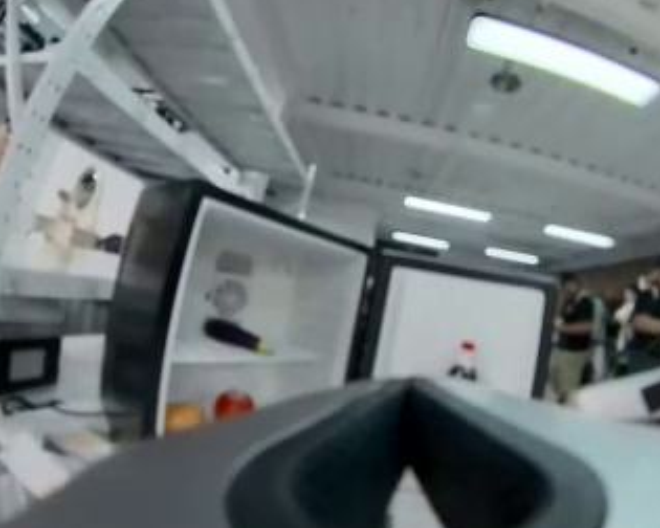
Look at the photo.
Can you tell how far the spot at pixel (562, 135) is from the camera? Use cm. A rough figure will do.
225 centimeters
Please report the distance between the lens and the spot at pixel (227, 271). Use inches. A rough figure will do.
28 inches
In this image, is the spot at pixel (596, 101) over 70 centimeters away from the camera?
yes
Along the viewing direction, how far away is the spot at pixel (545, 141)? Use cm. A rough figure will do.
244 centimeters
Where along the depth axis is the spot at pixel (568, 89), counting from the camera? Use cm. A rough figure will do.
169 centimeters
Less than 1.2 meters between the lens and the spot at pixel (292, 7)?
no
